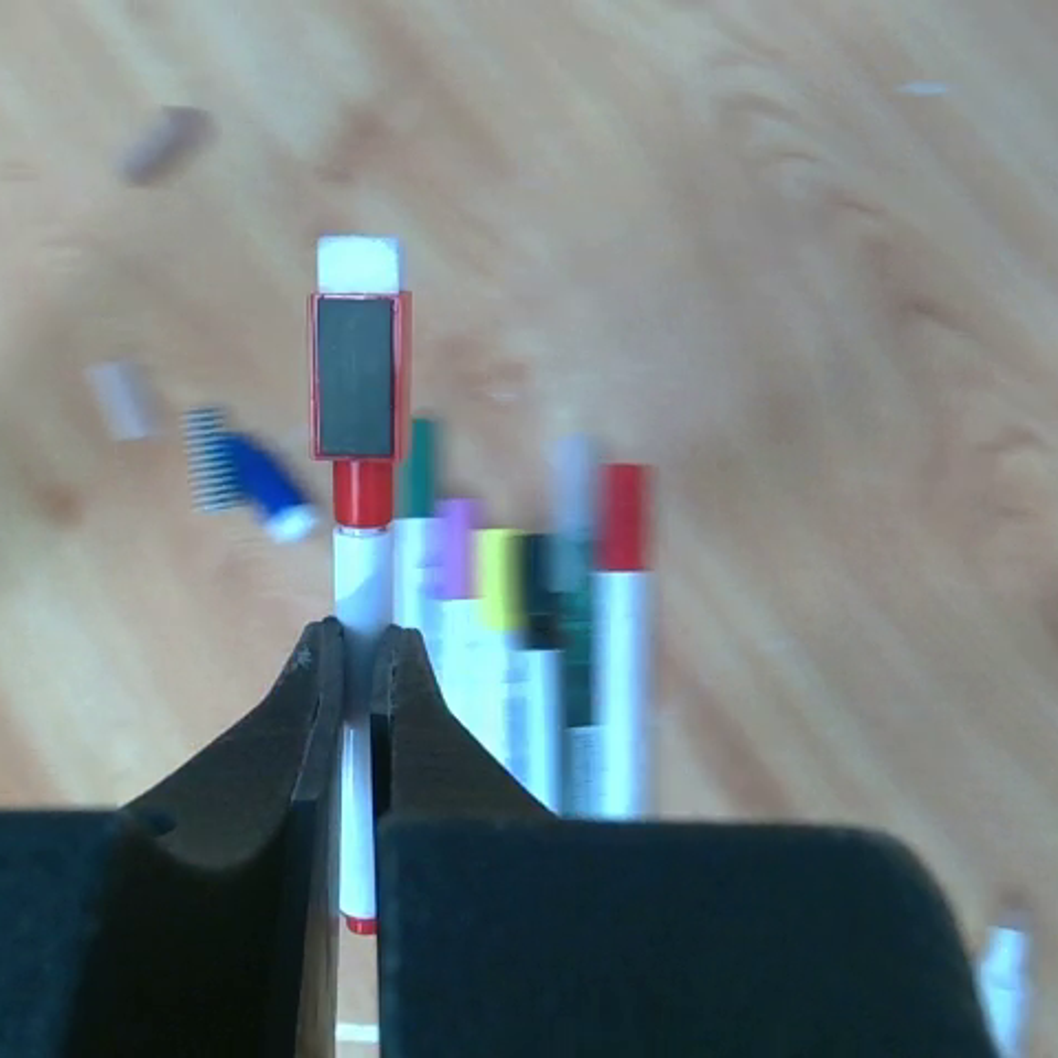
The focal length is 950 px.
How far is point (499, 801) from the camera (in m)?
0.08
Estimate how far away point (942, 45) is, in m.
0.24
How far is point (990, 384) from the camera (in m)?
0.24
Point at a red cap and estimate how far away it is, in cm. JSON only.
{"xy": [620, 474], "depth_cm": 27.1}
